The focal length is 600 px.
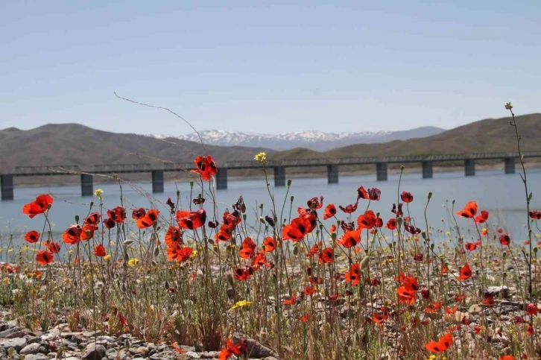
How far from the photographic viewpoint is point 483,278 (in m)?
4.71

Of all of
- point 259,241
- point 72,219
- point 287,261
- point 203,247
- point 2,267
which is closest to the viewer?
point 203,247

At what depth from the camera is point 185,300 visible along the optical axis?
4.83 m

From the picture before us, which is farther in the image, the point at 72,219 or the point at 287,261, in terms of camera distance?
the point at 72,219

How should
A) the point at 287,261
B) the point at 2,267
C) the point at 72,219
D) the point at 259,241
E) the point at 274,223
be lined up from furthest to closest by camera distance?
the point at 72,219
the point at 259,241
the point at 287,261
the point at 2,267
the point at 274,223

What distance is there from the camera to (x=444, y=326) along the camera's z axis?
14.9ft

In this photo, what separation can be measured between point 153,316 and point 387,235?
12040 mm

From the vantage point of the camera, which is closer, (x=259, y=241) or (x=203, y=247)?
(x=203, y=247)

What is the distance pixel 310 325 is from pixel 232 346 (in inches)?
57.7

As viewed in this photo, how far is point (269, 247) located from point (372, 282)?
2.54ft

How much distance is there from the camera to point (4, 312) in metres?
5.46

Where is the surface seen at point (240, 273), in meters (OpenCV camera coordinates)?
(-0.19, 0.58, 3.73)

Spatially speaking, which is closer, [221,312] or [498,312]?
[221,312]

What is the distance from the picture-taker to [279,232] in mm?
4719

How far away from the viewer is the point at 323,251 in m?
4.25

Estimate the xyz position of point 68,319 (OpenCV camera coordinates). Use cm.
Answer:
(-160, 111, 478)

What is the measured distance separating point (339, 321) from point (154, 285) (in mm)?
2857

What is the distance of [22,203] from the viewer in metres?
67.8

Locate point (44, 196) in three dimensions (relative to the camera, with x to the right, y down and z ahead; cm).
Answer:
(-155, 11, 412)

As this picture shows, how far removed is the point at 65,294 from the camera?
5367mm

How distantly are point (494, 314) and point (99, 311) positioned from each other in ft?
11.3

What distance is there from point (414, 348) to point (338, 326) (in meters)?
0.58

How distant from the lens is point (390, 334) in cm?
496
